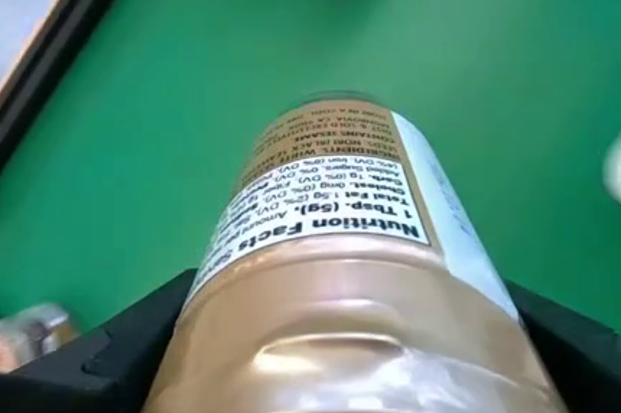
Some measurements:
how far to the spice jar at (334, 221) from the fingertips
4.0 cm.

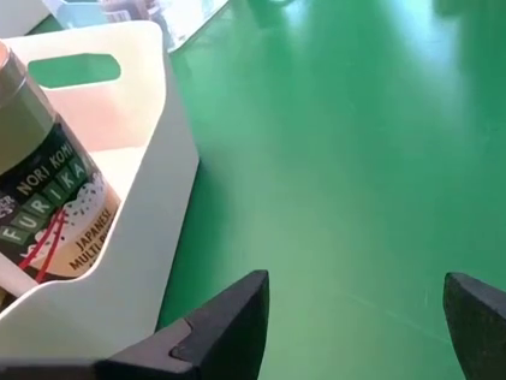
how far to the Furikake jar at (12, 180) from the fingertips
10.6 cm.

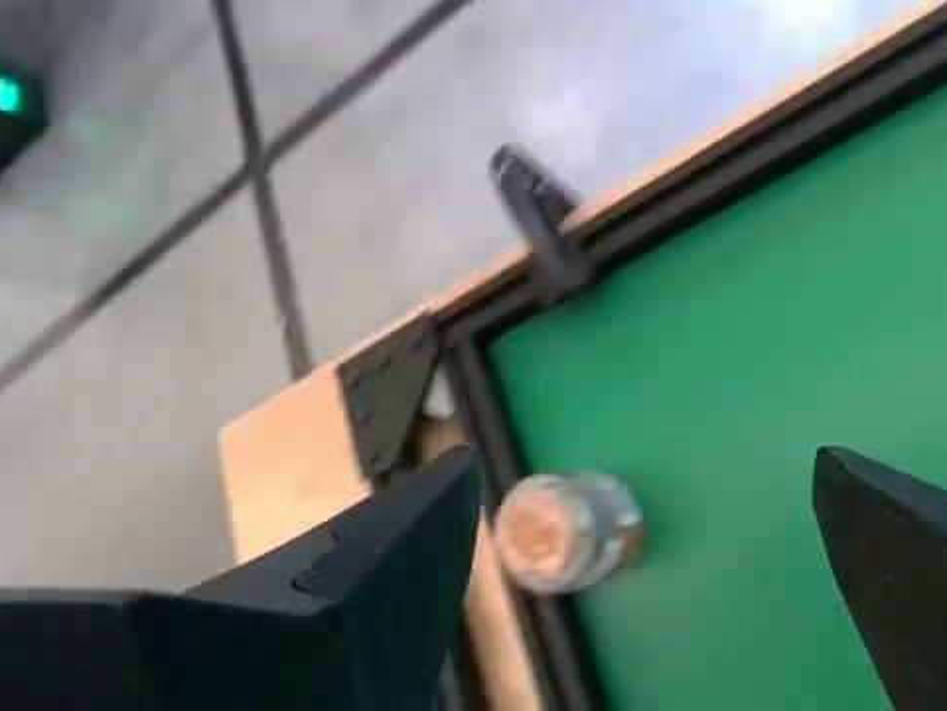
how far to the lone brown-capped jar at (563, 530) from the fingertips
10.9 cm.

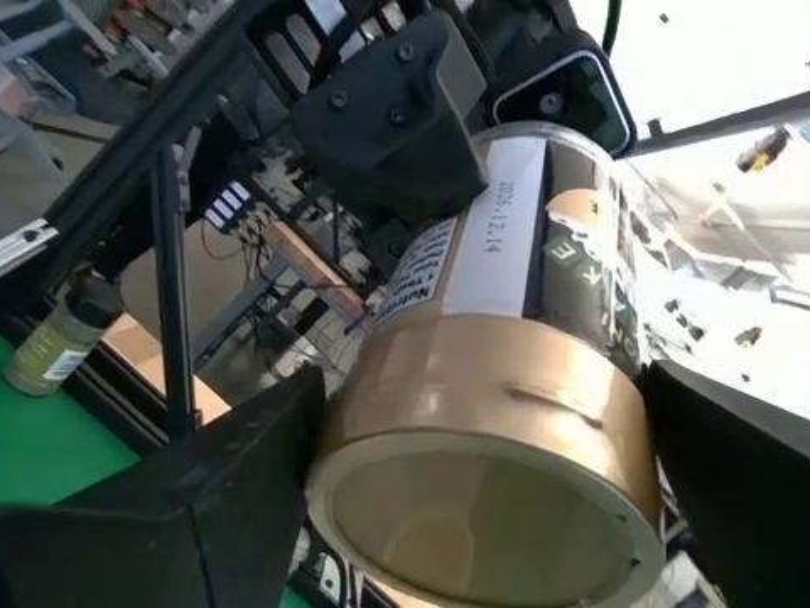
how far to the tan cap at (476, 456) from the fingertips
2.9 cm.

